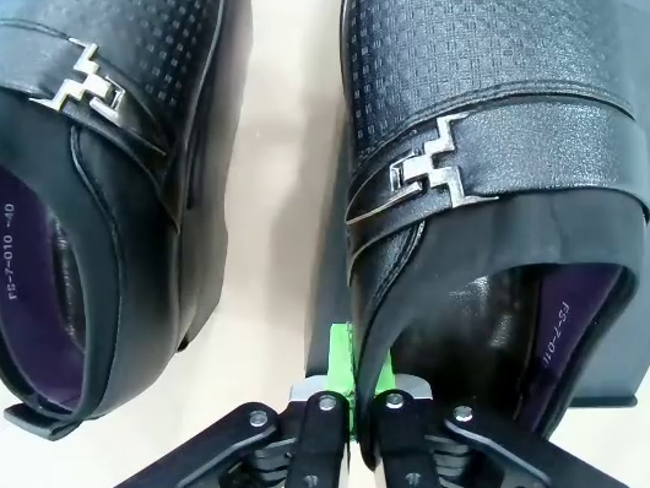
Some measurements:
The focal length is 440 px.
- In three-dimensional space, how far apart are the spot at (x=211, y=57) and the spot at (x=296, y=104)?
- around 109 mm
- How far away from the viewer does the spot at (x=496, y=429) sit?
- around 94 mm
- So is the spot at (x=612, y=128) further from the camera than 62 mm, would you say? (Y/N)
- Y
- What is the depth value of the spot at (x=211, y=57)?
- around 164 mm
